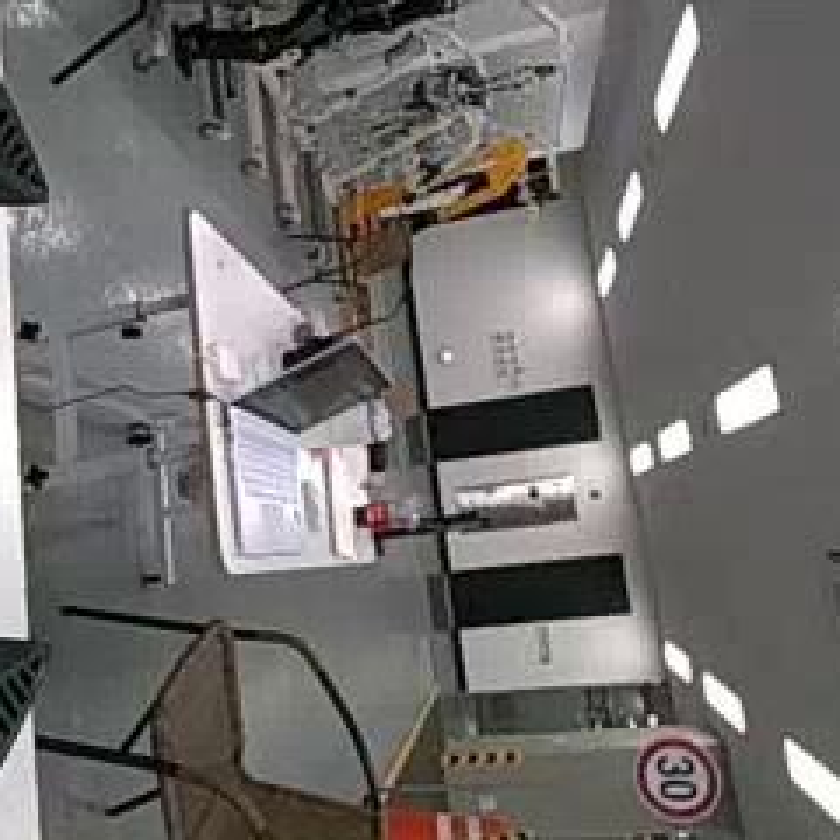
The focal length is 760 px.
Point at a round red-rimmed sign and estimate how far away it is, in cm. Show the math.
Location: (677, 775)
Edge pixels: (637, 759), (719, 800)
Span in the image = √((719 - 637)² + (800 - 759)²) = 92 px
Real span ≈ 48.0 cm
Distance = focal length × real span / span in the image = 760 × 48.0 / 92 = 396.5 cm
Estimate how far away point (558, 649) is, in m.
9.196
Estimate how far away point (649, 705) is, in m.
8.922
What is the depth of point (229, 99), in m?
3.803
